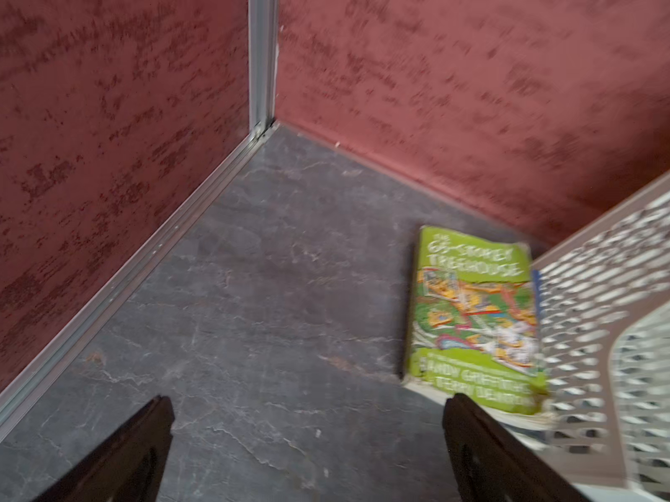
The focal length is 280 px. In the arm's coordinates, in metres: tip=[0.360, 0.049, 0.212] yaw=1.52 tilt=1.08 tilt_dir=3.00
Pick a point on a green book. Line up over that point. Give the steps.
Green book: at (472, 337)
Spot straight below the gripper: (270, 439)
Gap right in the image ≈ 0.204 m
Gap up in the image ≈ 0.085 m
Image right, in the arm's axes = (cos(yaw), sin(yaw)) = (cos(1.52), sin(1.52)) = (0.051, 0.999)
Image up, in the arm's axes = (-sin(yaw), cos(yaw)) = (-0.999, 0.051)
Move = gap right · image right + gap up · image up = 0.204 · (0.051, 0.999) + 0.085 · (-0.999, 0.051) = (-0.075, 0.208) m
Target = tip + move = (0.360, 0.049) + (-0.075, 0.208) = (0.285, 0.257) m
Distance to move = √((-0.075)² + 0.208²) = 0.221 m
Lined up before moving (within 0.02 m)? 0.221 ≥ 0.02, so no
